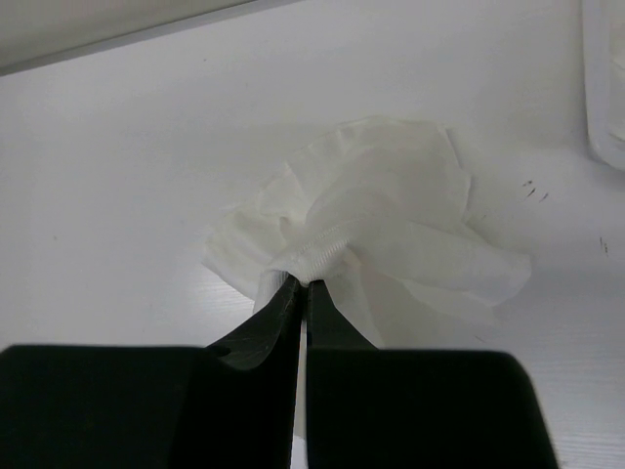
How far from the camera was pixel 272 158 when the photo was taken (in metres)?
0.498

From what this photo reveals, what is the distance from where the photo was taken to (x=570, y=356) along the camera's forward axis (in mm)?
396

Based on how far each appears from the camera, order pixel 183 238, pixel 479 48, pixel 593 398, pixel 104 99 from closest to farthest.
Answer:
pixel 593 398
pixel 479 48
pixel 183 238
pixel 104 99

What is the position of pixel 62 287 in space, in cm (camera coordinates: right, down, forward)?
(-37.9, 8.2, 55.4)

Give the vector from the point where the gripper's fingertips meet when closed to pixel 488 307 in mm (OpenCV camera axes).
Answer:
(189, 64, 268)

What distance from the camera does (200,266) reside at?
0.505m

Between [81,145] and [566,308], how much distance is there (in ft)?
2.234

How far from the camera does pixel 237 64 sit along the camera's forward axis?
527 mm

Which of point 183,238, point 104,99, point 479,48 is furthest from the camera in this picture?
point 104,99

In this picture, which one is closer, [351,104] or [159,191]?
[351,104]

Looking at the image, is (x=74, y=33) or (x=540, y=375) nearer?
(x=540, y=375)

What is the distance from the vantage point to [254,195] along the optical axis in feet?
1.634

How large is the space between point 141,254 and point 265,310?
1.591 ft

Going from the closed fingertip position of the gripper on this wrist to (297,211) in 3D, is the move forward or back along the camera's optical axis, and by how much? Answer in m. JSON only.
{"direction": "forward", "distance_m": 0.332}

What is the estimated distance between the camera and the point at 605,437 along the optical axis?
0.381 m

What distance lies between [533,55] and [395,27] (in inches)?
6.58

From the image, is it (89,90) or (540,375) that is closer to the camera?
(540,375)

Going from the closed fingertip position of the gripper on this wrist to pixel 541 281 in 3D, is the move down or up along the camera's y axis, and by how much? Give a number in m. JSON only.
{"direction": "down", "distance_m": 0.035}

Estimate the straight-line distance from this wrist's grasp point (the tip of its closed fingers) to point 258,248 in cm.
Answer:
34.1

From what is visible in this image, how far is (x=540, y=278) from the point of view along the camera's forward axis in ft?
1.347

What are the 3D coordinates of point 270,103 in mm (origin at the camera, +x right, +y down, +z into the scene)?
(-68, -171, 509)

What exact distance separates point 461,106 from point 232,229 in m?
0.318

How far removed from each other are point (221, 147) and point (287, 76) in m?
0.129

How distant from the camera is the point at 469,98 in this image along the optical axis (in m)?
0.450

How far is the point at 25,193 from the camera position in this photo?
59.0 centimetres

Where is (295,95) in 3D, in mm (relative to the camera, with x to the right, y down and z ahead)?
(-34, -179, 501)

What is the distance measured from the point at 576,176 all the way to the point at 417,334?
245 mm
